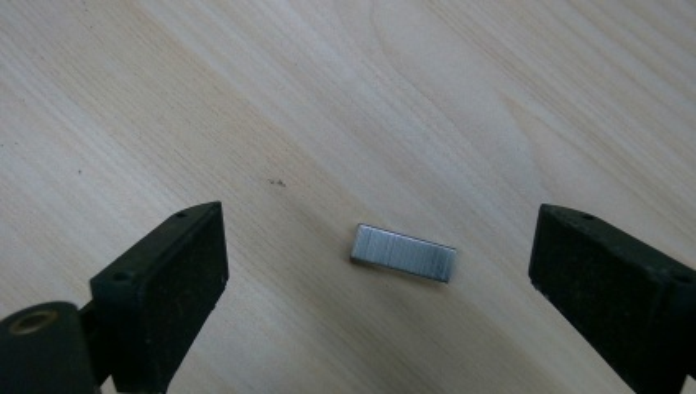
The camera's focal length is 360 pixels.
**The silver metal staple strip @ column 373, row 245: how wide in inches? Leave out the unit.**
0.5

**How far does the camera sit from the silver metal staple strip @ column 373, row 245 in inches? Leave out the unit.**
5.0

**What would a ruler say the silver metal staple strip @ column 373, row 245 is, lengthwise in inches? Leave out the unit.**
1.4

